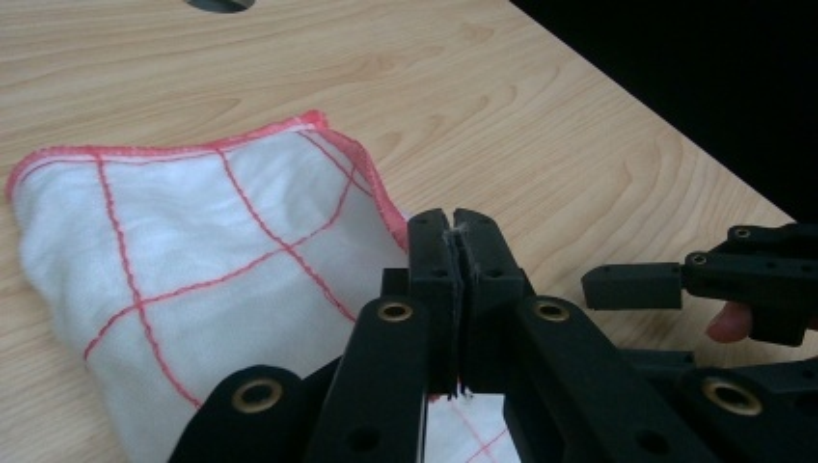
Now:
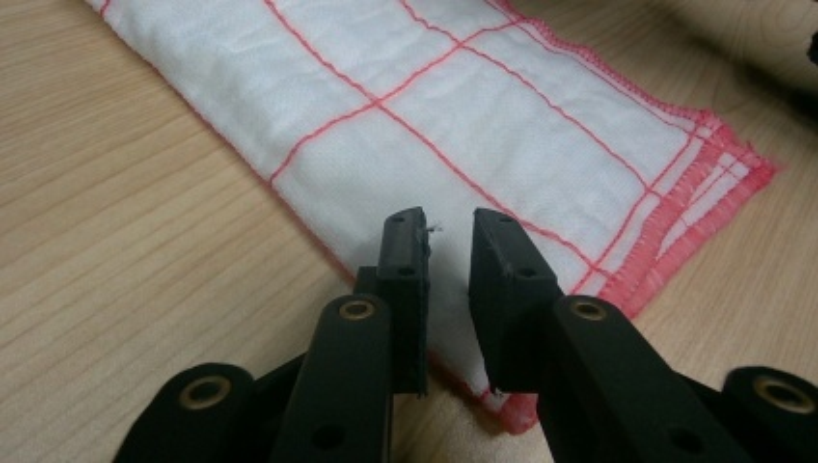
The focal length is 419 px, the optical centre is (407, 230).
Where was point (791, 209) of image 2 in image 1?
out of view
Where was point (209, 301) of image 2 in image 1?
out of view
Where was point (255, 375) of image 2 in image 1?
on the gripper
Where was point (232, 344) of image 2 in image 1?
out of view
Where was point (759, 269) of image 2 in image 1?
out of view
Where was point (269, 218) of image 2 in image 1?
out of view
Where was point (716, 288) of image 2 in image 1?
out of view
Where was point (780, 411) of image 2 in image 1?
on the gripper
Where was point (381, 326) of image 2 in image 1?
on the gripper
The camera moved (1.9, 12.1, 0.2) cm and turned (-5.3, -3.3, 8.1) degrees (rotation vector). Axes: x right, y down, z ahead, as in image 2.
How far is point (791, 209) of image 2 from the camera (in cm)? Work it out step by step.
In image 1: out of view, so can't triangulate
Depth ≈ 14.8 cm
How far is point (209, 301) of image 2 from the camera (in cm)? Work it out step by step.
In image 1: out of view, so can't triangulate
Depth ≈ 10.4 cm
